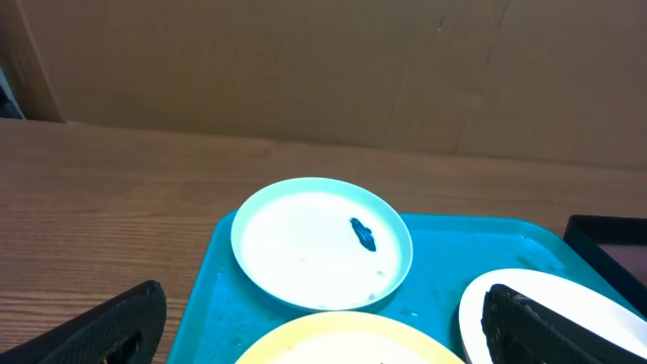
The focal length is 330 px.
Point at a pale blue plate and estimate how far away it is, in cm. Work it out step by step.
Location: (321, 243)
Opposite edges: (232, 243), (411, 243)
Apparent span = 411 − 232 = 179 px
True span ≈ 18.2 cm
Distance from the camera = focal length × true span / apparent span = 330 × 18.2 / 179 = 33.6 cm
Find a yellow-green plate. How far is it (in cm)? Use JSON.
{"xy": [344, 345], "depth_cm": 25.5}
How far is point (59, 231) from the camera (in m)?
0.344
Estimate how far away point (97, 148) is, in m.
0.513
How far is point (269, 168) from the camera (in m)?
0.512
